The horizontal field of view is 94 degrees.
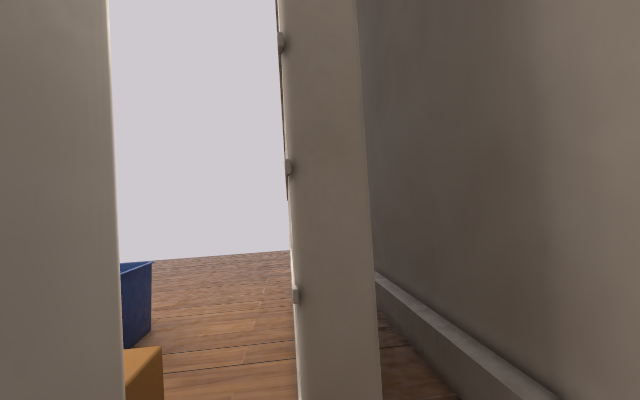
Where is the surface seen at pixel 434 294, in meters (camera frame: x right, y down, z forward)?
(0.349, 0.288, 0.913)

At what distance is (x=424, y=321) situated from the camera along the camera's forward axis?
85.5 cm

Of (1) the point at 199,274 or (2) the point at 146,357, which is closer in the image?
(2) the point at 146,357

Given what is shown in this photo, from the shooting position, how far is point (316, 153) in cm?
47.4

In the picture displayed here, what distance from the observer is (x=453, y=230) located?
0.786m

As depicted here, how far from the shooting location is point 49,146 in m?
0.284

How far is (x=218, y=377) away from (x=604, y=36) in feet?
3.519

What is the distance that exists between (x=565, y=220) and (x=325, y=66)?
448mm

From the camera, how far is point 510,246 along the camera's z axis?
587 millimetres

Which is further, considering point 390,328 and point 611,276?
point 390,328

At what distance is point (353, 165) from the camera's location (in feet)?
1.573

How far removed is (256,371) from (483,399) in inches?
22.88

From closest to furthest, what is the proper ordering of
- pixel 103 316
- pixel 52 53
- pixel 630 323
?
pixel 52 53, pixel 103 316, pixel 630 323

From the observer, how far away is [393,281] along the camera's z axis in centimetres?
127.4

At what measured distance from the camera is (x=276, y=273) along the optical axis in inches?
86.70

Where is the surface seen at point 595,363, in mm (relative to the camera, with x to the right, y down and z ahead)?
(399, 237, 433)

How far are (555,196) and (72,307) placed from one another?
2.178ft

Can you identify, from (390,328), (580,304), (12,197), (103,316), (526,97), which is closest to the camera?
(12,197)

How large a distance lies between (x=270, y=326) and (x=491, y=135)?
1020mm

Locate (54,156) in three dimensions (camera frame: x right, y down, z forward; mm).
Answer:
(-257, -42, 289)

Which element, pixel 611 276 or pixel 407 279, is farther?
pixel 407 279

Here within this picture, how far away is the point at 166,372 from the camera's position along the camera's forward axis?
2.910 ft

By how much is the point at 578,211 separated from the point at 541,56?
25.8 centimetres
